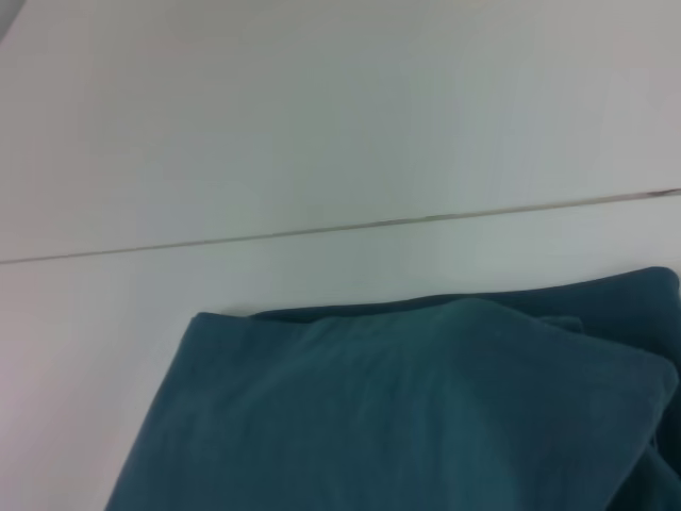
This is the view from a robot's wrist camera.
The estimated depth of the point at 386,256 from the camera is 36.1 cm.
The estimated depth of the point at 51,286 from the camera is 48.7 cm.
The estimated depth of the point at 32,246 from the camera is 52.9 cm.
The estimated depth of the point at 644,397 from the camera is 23.5 cm.
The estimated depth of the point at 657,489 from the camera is 22.6 cm.
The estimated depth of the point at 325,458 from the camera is 28.0 cm.
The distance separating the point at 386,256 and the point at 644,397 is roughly 16.1 cm.
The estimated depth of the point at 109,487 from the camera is 35.9 cm.
